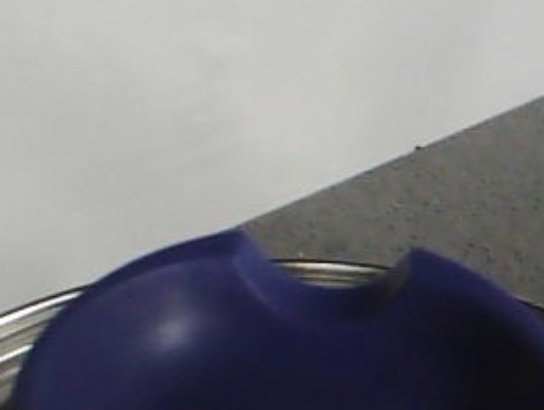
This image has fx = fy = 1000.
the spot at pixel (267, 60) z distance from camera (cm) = 45
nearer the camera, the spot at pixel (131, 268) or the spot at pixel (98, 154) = spot at pixel (131, 268)
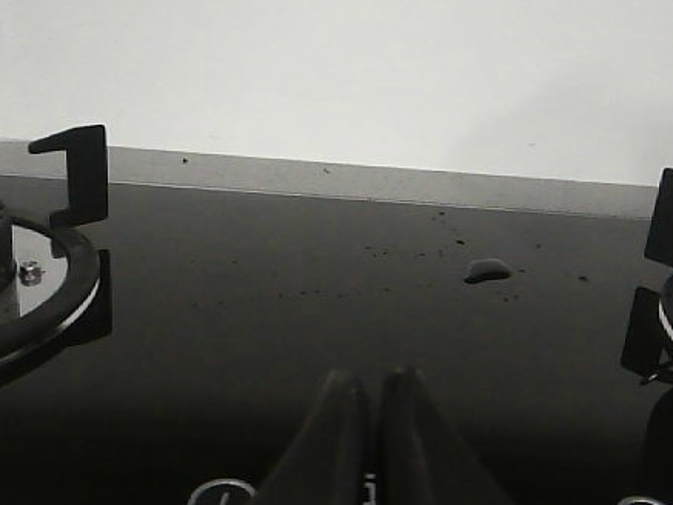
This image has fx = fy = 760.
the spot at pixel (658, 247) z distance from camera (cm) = 39
